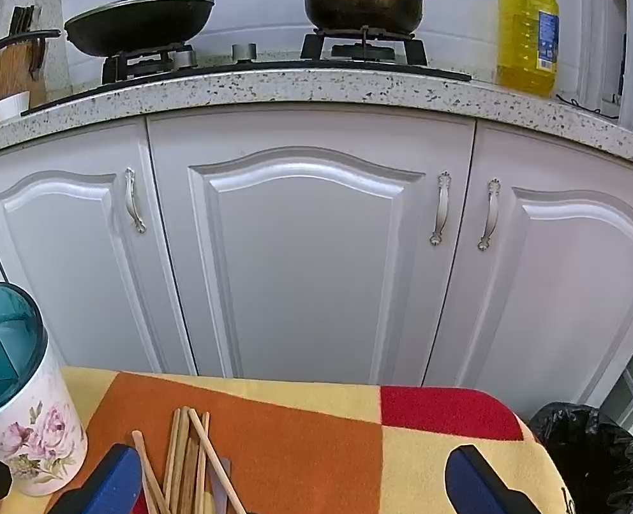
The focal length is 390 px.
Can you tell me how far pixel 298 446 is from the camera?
287mm

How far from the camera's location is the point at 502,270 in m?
0.562

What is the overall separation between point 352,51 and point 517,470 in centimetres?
71.3

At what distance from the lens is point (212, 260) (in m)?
0.617

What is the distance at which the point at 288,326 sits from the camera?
0.668 metres

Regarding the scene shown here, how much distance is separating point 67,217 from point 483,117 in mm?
665

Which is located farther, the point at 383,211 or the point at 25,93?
the point at 25,93

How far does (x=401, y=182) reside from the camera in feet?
1.710

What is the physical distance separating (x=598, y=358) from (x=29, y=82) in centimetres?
149.9

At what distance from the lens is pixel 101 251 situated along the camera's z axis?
2.061 ft

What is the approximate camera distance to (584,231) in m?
0.506

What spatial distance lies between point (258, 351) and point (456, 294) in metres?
0.369

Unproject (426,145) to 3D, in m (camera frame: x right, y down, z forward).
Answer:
(0.143, -0.151, 0.489)

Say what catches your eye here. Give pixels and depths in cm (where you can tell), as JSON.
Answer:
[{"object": "white floral utensil holder", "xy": [29, 438], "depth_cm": 19.5}, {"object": "black-lined bin", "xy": [590, 463], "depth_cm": 53.6}, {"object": "oil bottle", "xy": [529, 29]}]

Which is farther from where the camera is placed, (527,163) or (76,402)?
(527,163)

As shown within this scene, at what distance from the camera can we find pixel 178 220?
1.926ft

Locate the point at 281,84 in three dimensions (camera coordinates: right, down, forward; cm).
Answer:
(-3.9, -21.5, 45.1)

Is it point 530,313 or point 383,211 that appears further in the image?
point 530,313
